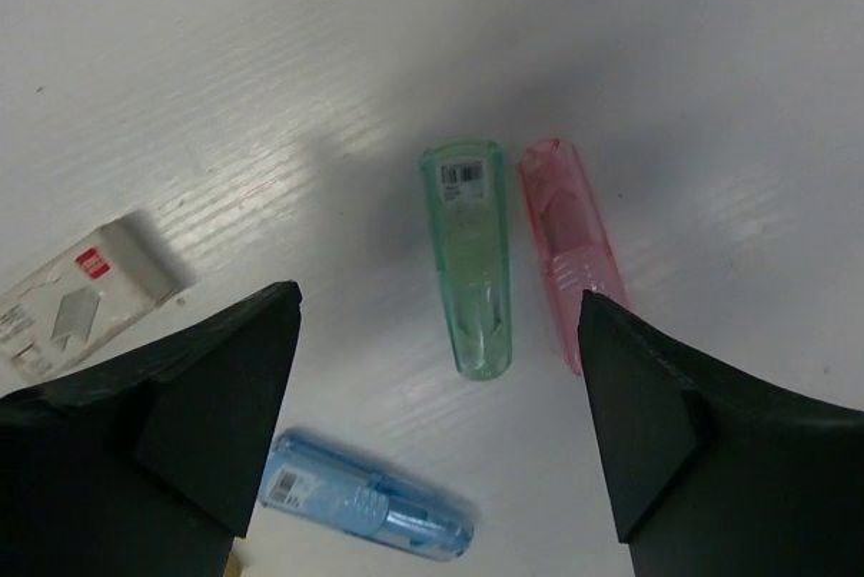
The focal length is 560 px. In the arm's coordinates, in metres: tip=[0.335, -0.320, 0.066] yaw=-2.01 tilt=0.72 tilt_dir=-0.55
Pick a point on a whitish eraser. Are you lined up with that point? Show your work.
Whitish eraser: at (106, 282)
Where the gripper would land, going straight down: (427, 263)
Error right in the image ≈ -0.101 m
Error up in the image ≈ -0.002 m
Image right, in the arm's axes = (cos(yaw), sin(yaw)) = (cos(-2.01), sin(-2.01)) = (-0.425, -0.905)
Image up, in the arm's axes = (-sin(yaw), cos(yaw)) = (0.905, -0.425)
Move = error right · image right + error up · image up = -0.101 · (-0.425, -0.905) + (-0.002) · (0.905, -0.425) = (0.041, 0.092) m
Goal = tip + move = (0.335, -0.320) + (0.041, 0.092) = (0.376, -0.228) m
Length of the move = √(0.041² + 0.092²) = 0.101 m
Lined up (within 0.02 m)? 0.101 ≥ 0.02, so no
